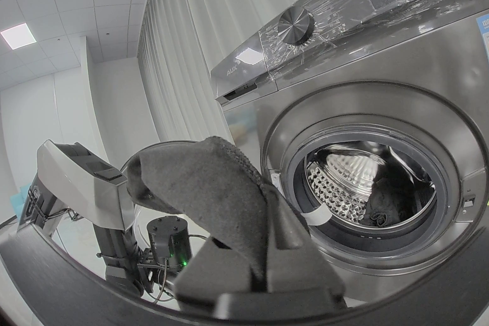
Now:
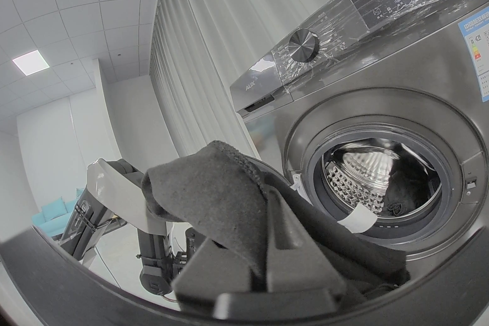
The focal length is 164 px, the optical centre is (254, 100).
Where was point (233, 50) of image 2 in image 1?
[222, 36]
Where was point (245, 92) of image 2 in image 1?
[226, 77]
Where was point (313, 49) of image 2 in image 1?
[306, 30]
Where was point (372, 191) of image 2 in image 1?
[354, 196]
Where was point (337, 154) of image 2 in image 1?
[320, 155]
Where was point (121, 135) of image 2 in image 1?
[103, 118]
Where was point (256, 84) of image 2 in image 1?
[238, 69]
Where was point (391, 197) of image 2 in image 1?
[374, 205]
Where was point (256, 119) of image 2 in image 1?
[236, 109]
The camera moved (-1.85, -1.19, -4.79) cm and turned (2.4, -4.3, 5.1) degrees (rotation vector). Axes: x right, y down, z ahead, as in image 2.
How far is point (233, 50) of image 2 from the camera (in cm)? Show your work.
Match in image 1: (222, 36)
Lens distortion: small
With the camera's turn undone = (222, 36) rotated by (-2.4, 4.3, -5.1) degrees = (230, 47)
Shift in x = 230 − 233 = -3 px, too small to triangulate
Estimated depth ≈ 109.7 cm
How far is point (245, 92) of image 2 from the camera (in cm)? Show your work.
Match in image 1: (226, 77)
Lens distortion: small
With the camera's turn undone = (226, 77) rotated by (-2.4, 4.3, -5.1) degrees = (237, 86)
Shift in x = 237 − 245 = -8 px, too small to triangulate
Estimated depth ≈ 45.2 cm
